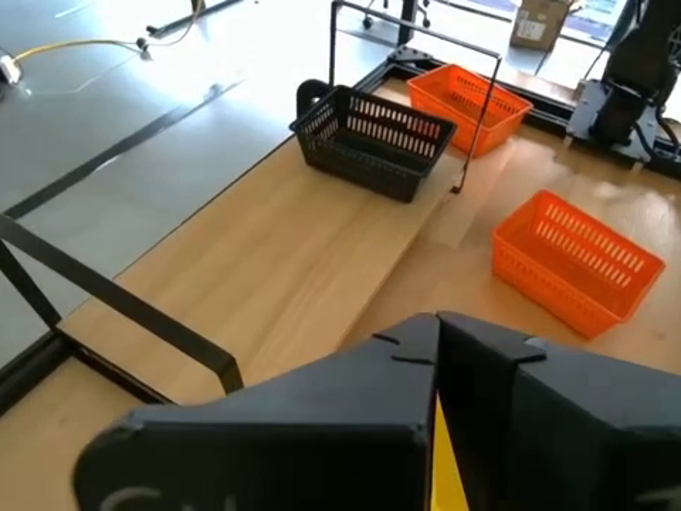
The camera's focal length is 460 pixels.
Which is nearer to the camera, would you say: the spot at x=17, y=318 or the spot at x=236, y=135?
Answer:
The spot at x=17, y=318.
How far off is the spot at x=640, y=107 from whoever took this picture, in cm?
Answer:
61.0 centimeters.
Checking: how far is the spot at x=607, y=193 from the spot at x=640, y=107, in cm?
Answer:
13.9 centimeters.
